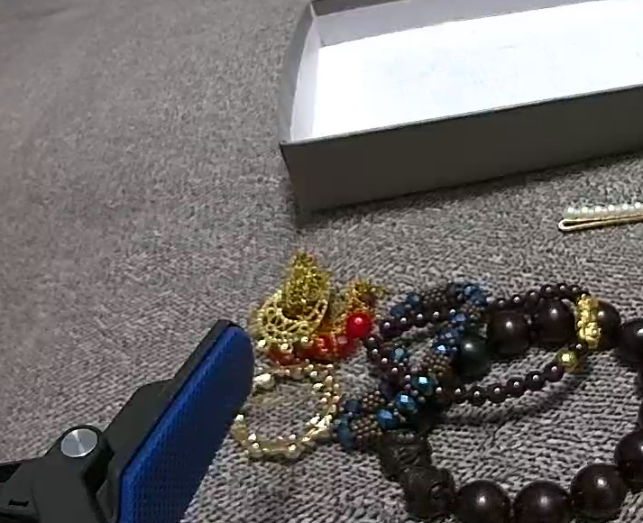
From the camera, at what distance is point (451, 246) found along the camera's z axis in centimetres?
20.6

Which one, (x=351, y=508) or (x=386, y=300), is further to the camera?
(x=386, y=300)

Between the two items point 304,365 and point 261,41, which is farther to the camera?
point 261,41

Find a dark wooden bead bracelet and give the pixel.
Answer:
[573,490]

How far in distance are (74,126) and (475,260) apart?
0.303 metres

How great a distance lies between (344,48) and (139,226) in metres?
0.188

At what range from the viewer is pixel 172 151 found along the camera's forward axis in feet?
1.013

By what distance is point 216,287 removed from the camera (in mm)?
225

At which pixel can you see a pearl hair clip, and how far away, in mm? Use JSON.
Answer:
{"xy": [636, 214], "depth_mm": 189}

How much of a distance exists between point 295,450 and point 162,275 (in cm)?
11.2

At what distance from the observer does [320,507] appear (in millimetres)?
143

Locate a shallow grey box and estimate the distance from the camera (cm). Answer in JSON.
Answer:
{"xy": [551, 155], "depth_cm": 21.4}

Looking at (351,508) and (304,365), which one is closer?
(351,508)

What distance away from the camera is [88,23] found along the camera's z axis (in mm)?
545

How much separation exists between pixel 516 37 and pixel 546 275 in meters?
0.204

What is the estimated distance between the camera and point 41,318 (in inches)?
9.14

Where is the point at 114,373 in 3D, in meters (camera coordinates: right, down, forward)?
(-0.080, 0.044, 0.198)

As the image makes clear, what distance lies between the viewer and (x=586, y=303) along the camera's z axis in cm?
15.2

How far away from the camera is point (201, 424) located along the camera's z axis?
99mm

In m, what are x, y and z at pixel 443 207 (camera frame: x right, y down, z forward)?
(0.050, -0.022, 0.223)
